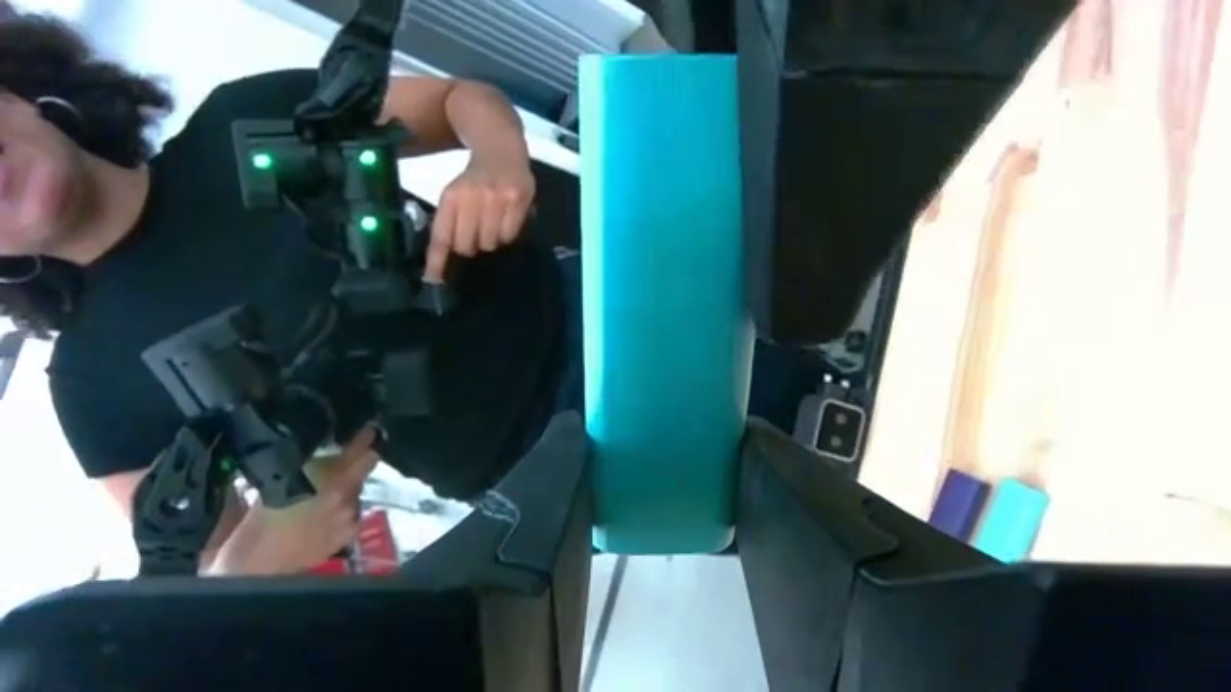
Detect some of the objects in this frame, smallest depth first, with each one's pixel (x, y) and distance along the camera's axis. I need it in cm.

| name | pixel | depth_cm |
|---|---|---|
| turquoise block | [668, 327] | 8.9 |
| turquoise block | [1012, 519] | 37.6 |
| purple block | [960, 500] | 40.6 |

